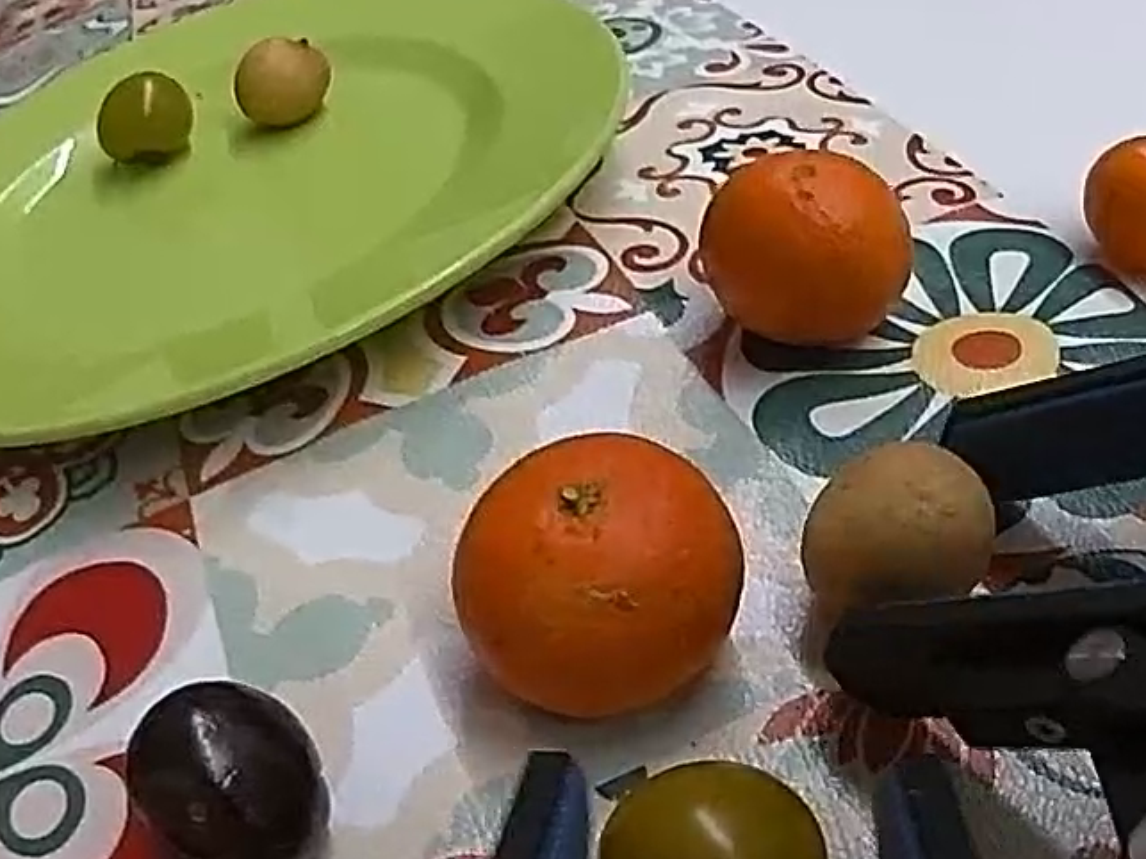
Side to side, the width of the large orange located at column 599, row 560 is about 1.5 inches.
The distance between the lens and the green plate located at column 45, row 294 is 9.2 inches.
